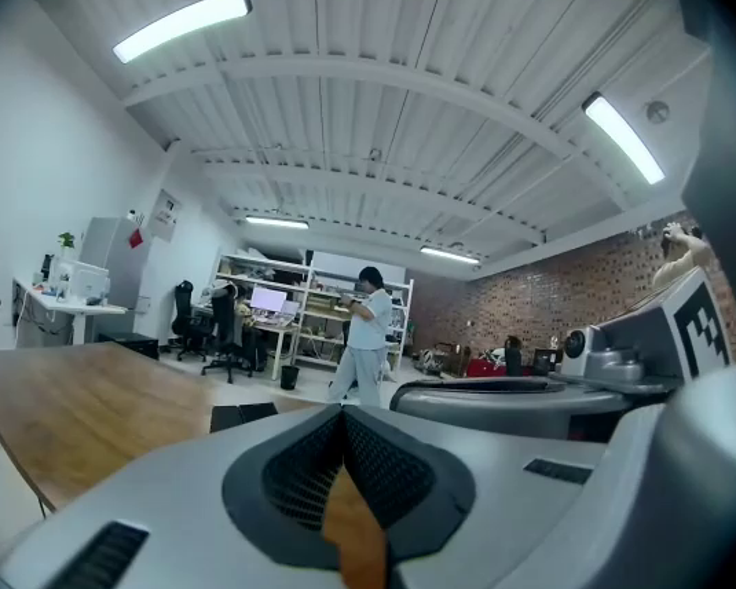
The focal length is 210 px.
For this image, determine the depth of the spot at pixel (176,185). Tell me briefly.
Estimated at 177 cm.

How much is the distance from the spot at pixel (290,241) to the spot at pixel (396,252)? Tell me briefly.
Looks like 218 cm.

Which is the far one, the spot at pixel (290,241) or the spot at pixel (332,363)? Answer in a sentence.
The spot at pixel (290,241) is deeper.

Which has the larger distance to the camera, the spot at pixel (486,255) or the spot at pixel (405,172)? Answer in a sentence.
My answer is the spot at pixel (486,255).

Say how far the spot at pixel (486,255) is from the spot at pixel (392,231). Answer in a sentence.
My estimate is 203 cm.

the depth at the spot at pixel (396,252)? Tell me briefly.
424 cm, roughly.

